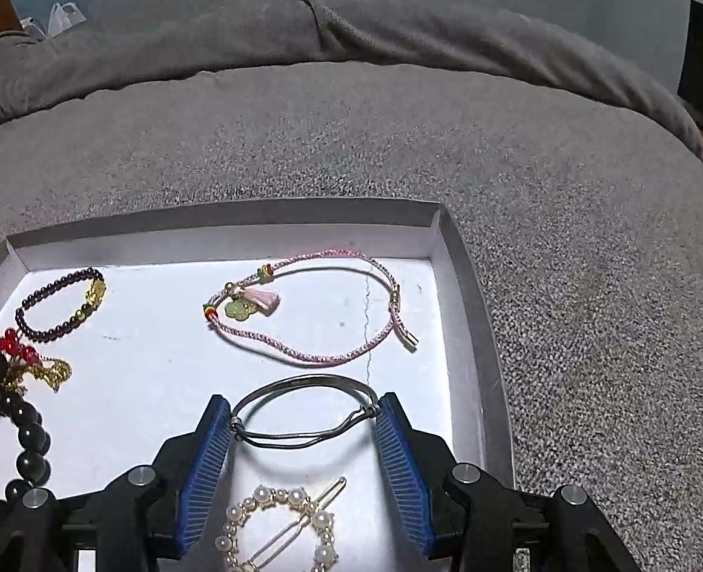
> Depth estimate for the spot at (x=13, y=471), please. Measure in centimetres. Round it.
The camera is 10 cm from the spot at (x=13, y=471).
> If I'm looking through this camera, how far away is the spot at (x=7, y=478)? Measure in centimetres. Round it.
10 cm.
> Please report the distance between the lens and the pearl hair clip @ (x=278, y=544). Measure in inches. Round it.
Its depth is about 4 in.
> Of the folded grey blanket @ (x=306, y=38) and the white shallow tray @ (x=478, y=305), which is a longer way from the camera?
the folded grey blanket
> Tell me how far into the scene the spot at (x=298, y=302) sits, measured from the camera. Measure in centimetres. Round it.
It's about 17 cm away.
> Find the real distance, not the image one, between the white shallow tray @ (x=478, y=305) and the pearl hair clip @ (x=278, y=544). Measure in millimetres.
~108 mm
